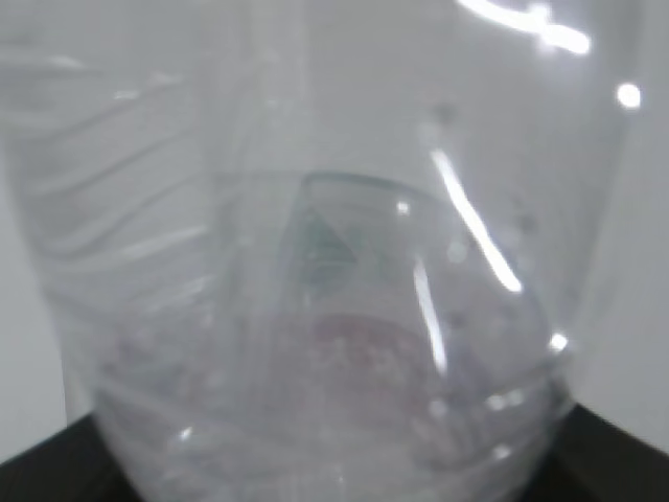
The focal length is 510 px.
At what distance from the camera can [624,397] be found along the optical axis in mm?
340
